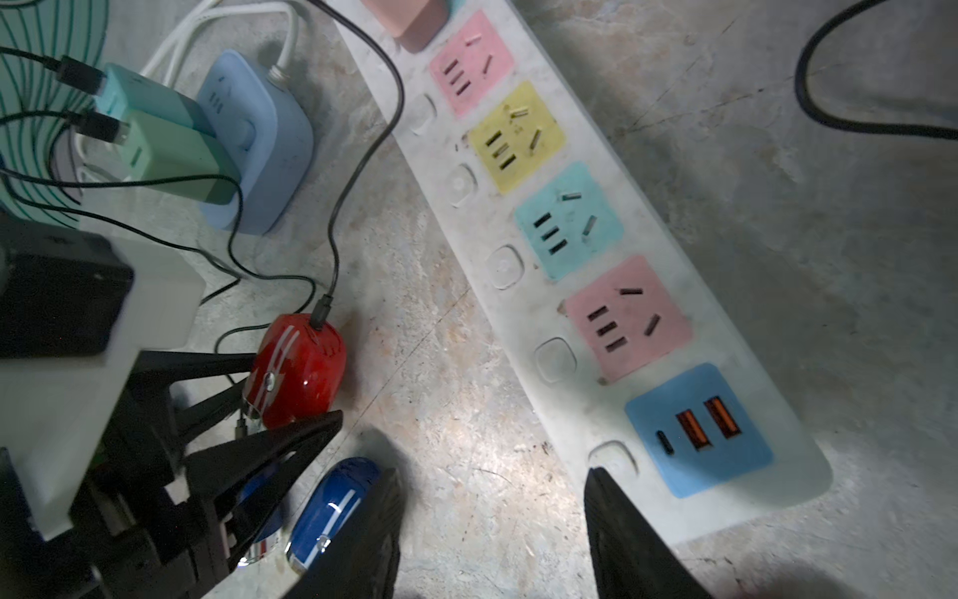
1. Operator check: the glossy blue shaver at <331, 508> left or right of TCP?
Left, no doubt.
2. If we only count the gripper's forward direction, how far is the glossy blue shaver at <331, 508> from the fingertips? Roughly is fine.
Something like 6 cm.
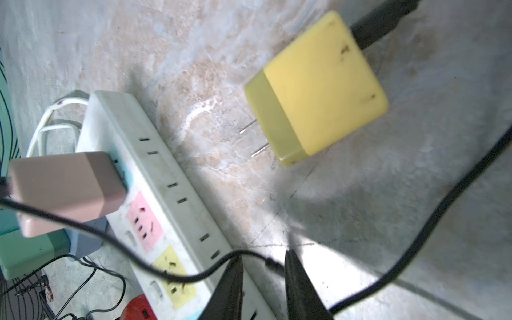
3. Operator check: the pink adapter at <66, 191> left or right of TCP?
Left, no doubt.
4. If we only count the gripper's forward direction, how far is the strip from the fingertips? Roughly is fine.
Something like 5 cm.
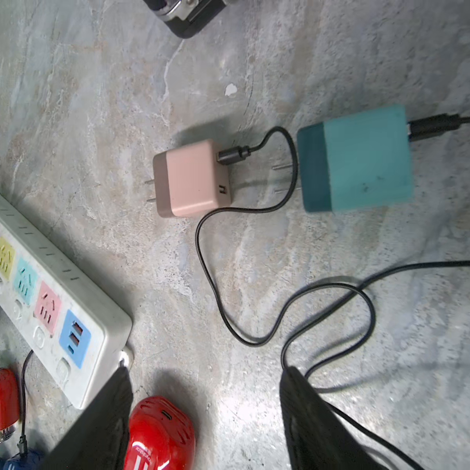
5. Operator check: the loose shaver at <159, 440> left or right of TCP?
Left, no doubt.
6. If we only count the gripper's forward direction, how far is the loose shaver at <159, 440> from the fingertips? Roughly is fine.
Something like 4 cm.
